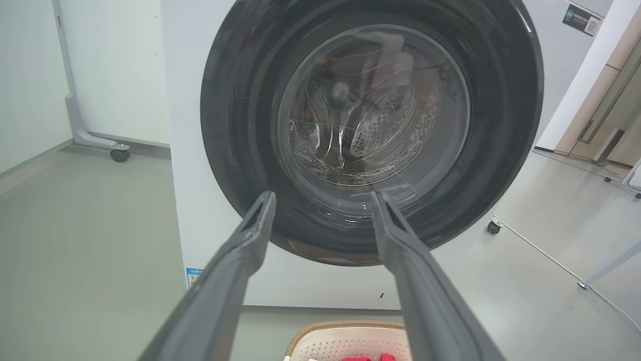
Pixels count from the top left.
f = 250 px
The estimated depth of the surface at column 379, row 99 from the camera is 15.1in.
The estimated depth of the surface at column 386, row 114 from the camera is 15.7in.
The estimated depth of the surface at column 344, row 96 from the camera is 14.8in.
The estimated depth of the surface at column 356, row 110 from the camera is 15.4in.
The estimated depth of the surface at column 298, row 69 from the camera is 12.4in.
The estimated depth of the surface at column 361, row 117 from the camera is 15.7in.
